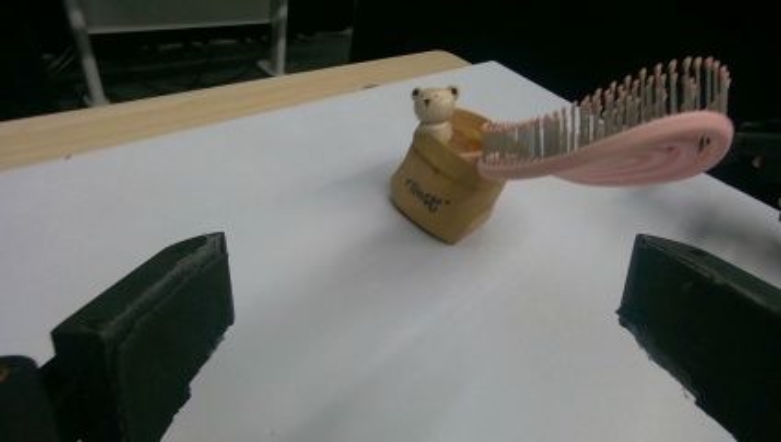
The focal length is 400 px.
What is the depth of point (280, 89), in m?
0.476
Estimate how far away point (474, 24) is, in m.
1.366
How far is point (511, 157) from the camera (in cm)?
20.0
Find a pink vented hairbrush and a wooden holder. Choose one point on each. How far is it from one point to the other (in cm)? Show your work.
Pink vented hairbrush: pixel (643, 133), depth ≈ 14.3 cm
Wooden holder: pixel (442, 196), depth ≈ 28.6 cm
Offset in the image plane ≈ 5.5 cm
Depth offset = 28.6 - 14.3 = 14.3 cm
Distance = sqrt(offset in the image plane^2 + depth offset^2) = sqrt(5.5^2 + 14.3^2) = 15.3 cm
